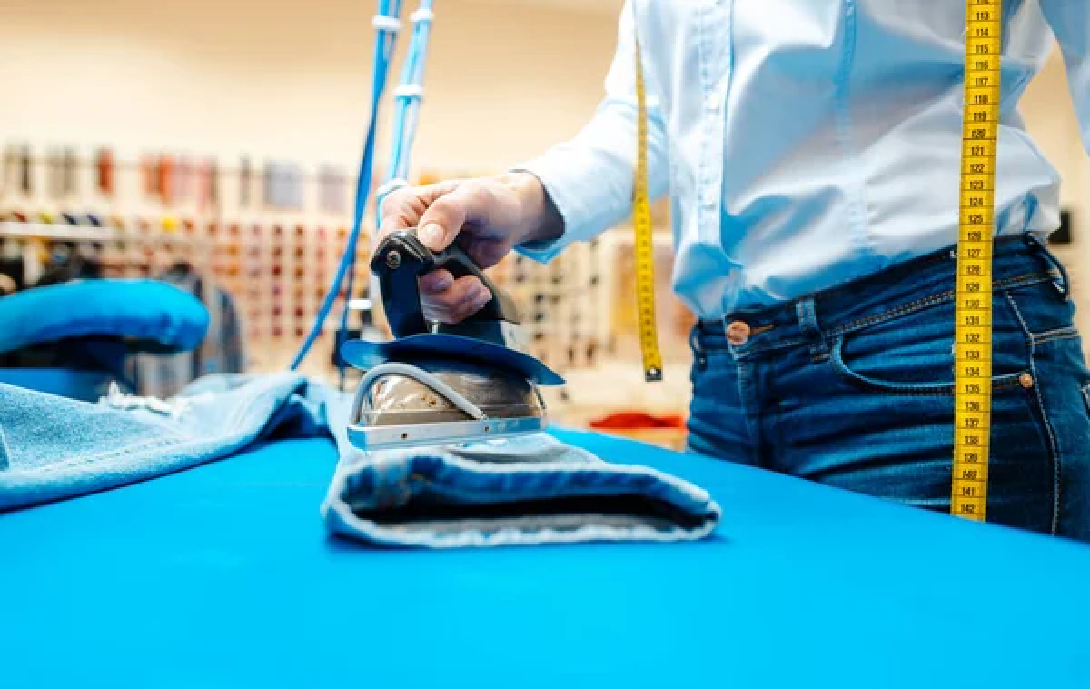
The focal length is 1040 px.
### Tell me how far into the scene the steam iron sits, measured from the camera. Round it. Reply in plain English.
The steam iron lies at roughly 21 inches from the camera.

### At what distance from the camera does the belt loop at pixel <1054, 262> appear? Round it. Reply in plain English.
The belt loop at pixel <1054, 262> has a depth from the camera of 22 inches.

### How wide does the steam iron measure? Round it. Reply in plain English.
In reality, the steam iron is 4 inches wide.

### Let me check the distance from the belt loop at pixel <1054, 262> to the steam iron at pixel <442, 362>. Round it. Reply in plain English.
A string stretched from the belt loop at pixel <1054, 262> to the steam iron at pixel <442, 362> would measure 13 inches.

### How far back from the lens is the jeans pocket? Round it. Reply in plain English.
Along the camera's viewing axis, the jeans pocket is 22 inches out.

